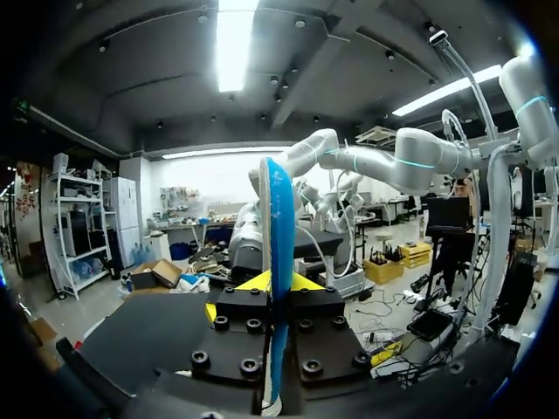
Input: For the spot at (x=217, y=273) and the spot at (x=158, y=144), whose distance to the camera is larger?
Output: spot at (x=158, y=144)
Input: With the spot at (x=216, y=69) as zero, what's the depth of the spot at (x=387, y=131)? In metres, please. Leave out the unit.
Output: 1.59
Input: Does the spot at (x=169, y=181) fall at a range of less than 9 metres from the camera? Return a boolean.
Output: true
